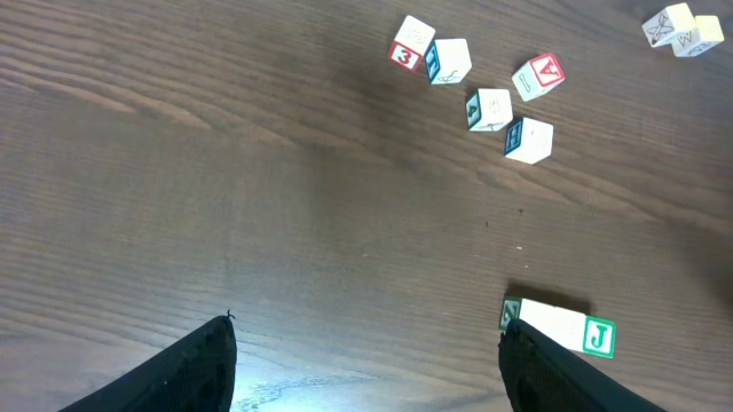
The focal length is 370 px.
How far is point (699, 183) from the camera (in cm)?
38.2
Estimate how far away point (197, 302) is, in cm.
28.3
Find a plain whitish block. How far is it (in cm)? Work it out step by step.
Pixel: (447, 56)
Opposite edges: (425, 61), (470, 61)
Apparent size = 470 - 425 = 45 px
Physical size ≈ 4.1 cm
Depth = focal length × physical size / apparent size = 370 × 4.1 / 45 = 33.7 cm
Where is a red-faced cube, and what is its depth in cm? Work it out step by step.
Pixel: (416, 33)
Opposite edges: (396, 36), (425, 50)
Apparent size = √((425 - 396)² + (50 - 36)²) = 32 px
Physical size ≈ 2.9 cm
Depth = focal length × physical size / apparent size = 370 × 2.9 / 32 = 33.5 cm
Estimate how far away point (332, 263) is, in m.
0.306
